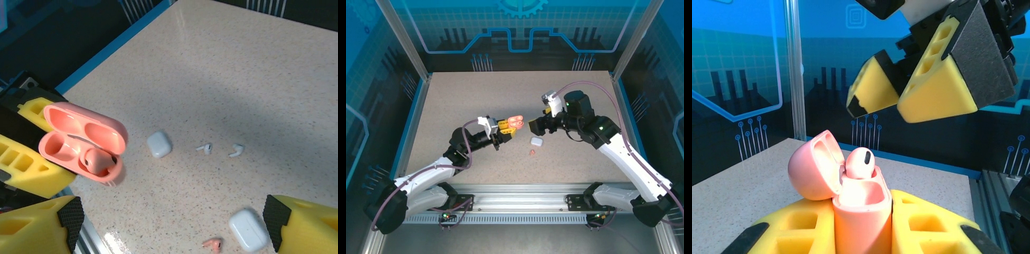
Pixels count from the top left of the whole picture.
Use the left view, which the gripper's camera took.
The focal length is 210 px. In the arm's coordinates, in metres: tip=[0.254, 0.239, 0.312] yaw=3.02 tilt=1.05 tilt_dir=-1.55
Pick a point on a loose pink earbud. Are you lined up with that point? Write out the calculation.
Loose pink earbud: pixel (213, 244)
Spot straight below the gripper: (217, 244)
Gap right in the image ~ -0.007 m
Gap up in the image ~ 0.001 m
Image right, in the arm's axes = (cos(yaw), sin(yaw)) = (cos(3.02), sin(3.02)) = (-0.993, 0.121)
Image up, in the arm's axes = (-sin(yaw), cos(yaw)) = (-0.121, -0.993)
Move = gap right * image right + gap up * image up = -0.007 * (-0.993, 0.121) + 0.001 * (-0.121, -0.993) = (0.007, -0.002) m
New position = tip + move = (0.254, 0.239) + (0.007, -0.002) = (0.261, 0.237) m
Length of the move = sqrt(0.007**2 + (-0.002)**2) = 0.007 m
Lined up (within 0.02 m)? 0.007 < 0.02, so yes
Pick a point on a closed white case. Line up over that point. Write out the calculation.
Closed white case: pixel (248, 230)
Spot straight below the gripper: (217, 244)
Gap right in the image ~ 0.050 m
Gap up in the image ~ 0.018 m
Image right, in the arm's axes = (cos(yaw), sin(yaw)) = (cos(3.02), sin(3.02)) = (-0.993, 0.121)
Image up, in the arm's axes = (-sin(yaw), cos(yaw)) = (-0.121, -0.993)
Move = gap right * image right + gap up * image up = 0.050 * (-0.993, 0.121) + 0.018 * (-0.121, -0.993) = (-0.052, -0.012) m
New position = tip + move = (0.254, 0.239) + (-0.052, -0.012) = (0.202, 0.227) m
Length of the move = sqrt((-0.052)**2 + (-0.012)**2) = 0.053 m
Lined up before the move (within 0.02 m)? 0.053 >= 0.02, so no
